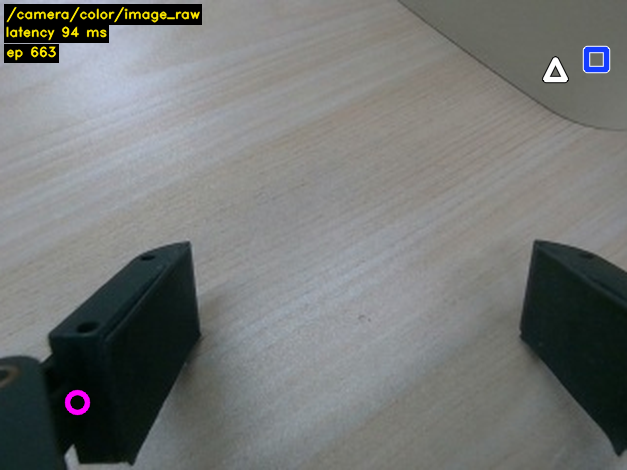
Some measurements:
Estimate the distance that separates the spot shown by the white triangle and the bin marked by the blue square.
0.012 m
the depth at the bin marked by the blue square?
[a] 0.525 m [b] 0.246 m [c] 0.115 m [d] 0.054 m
c
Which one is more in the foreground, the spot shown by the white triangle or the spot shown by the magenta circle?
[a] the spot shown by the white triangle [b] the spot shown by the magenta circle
b
